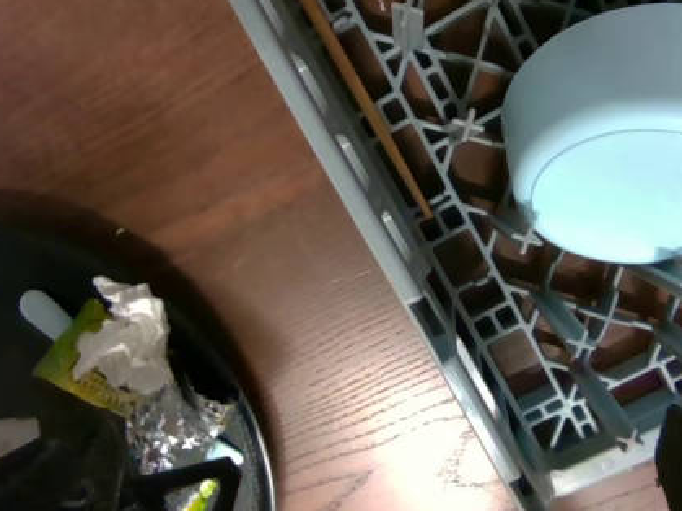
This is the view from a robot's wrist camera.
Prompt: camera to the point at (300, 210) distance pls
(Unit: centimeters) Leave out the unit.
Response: 32.5

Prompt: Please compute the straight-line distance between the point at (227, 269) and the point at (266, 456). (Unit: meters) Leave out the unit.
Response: 0.122

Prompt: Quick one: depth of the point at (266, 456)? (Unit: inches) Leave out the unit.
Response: 13.5

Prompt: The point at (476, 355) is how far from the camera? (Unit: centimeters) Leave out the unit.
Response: 28.6

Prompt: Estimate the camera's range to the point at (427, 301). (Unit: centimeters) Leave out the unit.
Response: 23.3

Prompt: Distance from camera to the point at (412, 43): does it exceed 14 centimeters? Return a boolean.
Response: True

